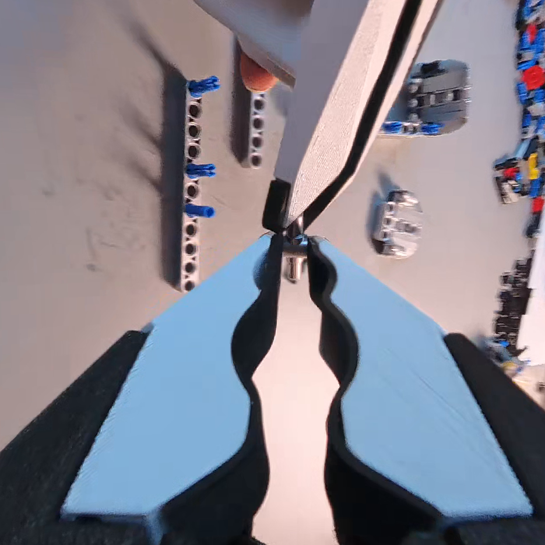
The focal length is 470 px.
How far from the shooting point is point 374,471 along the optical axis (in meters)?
0.067

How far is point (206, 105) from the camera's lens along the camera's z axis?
0.677ft

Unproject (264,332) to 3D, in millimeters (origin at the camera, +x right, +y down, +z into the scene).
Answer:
(-1, 14, 104)

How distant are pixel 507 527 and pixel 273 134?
0.199 meters

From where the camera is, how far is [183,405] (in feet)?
0.262

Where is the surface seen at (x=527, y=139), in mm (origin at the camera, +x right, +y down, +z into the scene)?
(201, -103, 360)

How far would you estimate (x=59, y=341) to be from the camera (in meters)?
0.185

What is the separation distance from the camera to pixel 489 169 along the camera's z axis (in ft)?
1.120

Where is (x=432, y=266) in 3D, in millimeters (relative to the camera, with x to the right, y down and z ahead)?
(112, -4, 318)

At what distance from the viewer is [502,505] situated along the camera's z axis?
0.202 ft

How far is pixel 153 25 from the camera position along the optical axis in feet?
0.623

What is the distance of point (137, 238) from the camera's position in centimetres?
19.7

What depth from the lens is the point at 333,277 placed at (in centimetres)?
11.5
